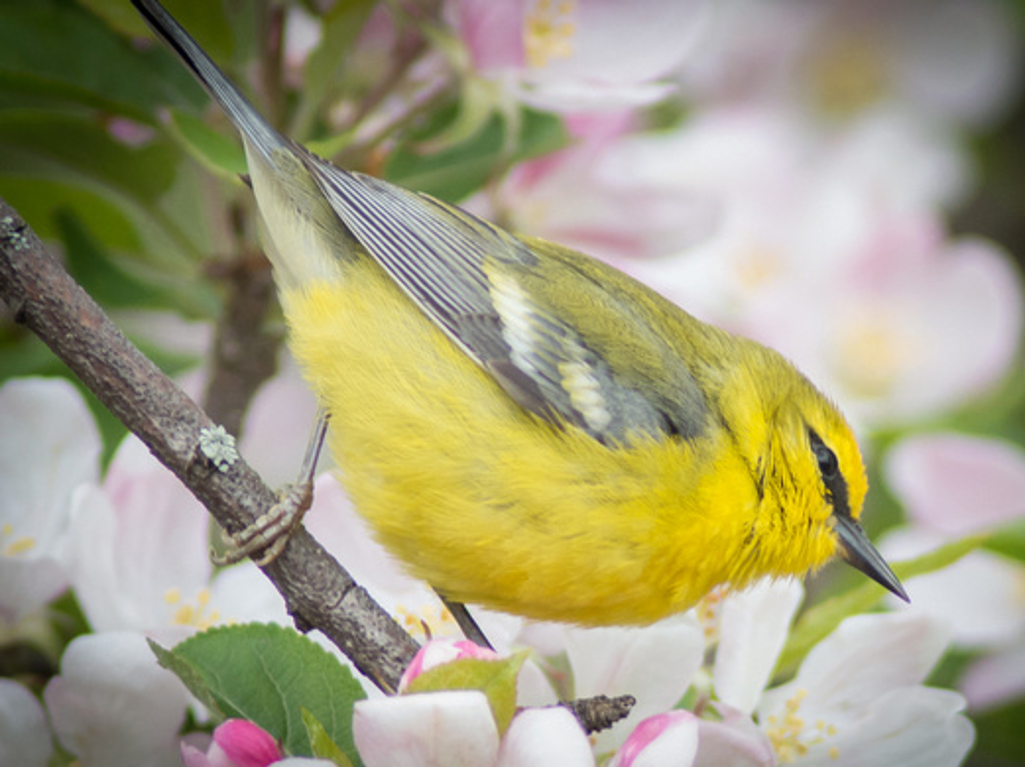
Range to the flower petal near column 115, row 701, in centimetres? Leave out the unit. 21.1
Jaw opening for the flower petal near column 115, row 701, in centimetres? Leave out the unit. 1.5
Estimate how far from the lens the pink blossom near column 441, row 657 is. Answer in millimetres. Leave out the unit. 194
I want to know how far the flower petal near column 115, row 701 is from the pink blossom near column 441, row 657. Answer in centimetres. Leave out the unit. 4.4
